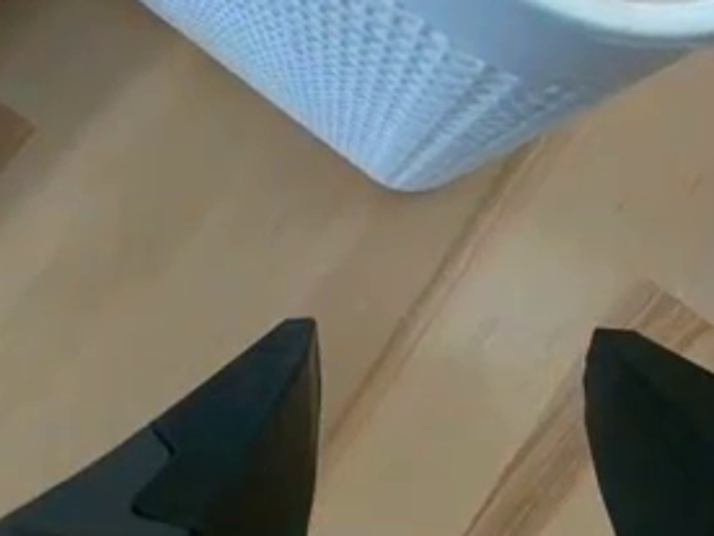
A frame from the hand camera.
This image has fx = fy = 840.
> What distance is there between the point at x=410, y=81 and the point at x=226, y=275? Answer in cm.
18.2 cm.
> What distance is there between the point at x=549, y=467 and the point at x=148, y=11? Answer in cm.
22.0 cm.
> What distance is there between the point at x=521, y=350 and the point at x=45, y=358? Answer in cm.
16.7 cm.
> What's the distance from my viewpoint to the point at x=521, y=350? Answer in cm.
30.2 cm.
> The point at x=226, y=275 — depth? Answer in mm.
300 mm.
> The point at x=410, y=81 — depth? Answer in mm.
130 mm.
